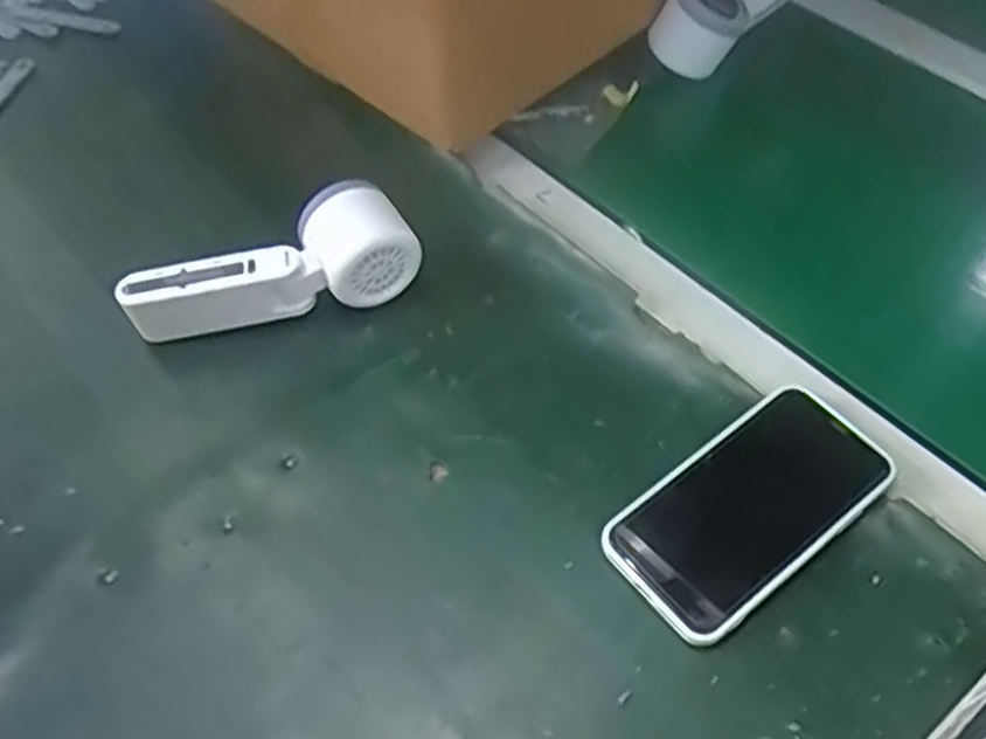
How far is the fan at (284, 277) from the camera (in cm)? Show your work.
Edges: (142, 338), (407, 222)
Physical span ≈ 16.4 cm
Apparent span = √((407 − 142)² + (338 − 222)²) = 289 px
Focal length ≈ 900 px
Distance from the camera = focal length × physical span ÷ apparent span = 900 × 16.4 ÷ 289 = 51.1 cm
